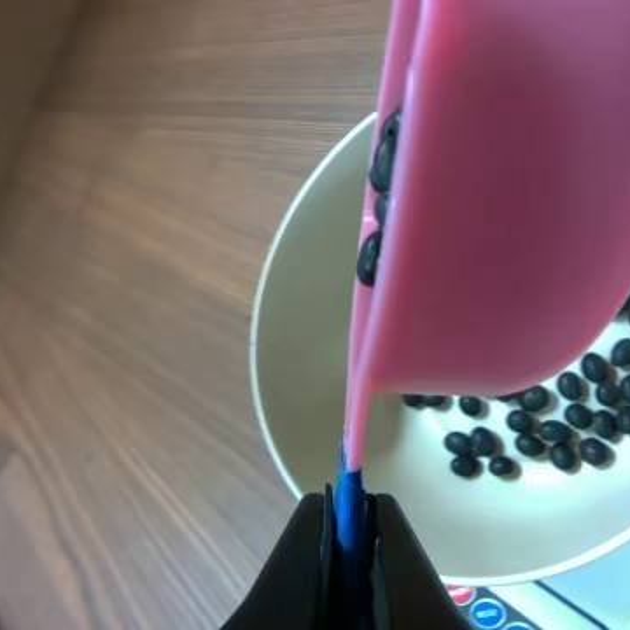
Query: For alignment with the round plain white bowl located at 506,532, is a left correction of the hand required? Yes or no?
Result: no
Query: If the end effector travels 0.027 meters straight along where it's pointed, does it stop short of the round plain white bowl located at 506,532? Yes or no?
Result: yes
